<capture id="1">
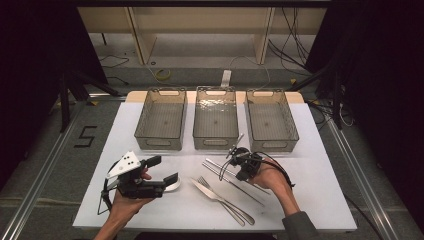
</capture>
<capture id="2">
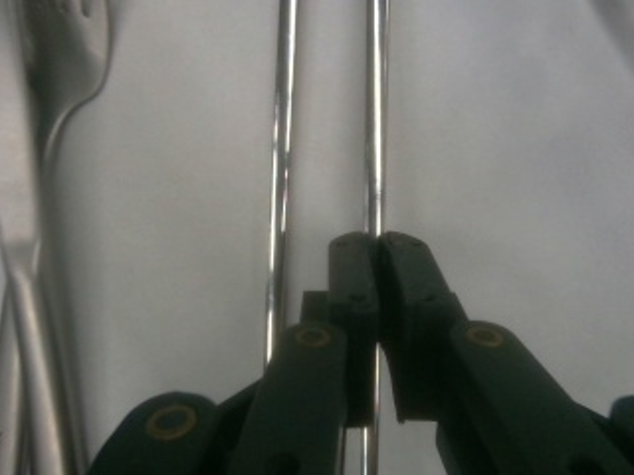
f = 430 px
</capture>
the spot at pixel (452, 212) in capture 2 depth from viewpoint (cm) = 12.0
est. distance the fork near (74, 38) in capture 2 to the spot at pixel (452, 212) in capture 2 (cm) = 11.5
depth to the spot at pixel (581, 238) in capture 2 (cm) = 11.9
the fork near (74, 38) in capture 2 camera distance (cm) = 12.0
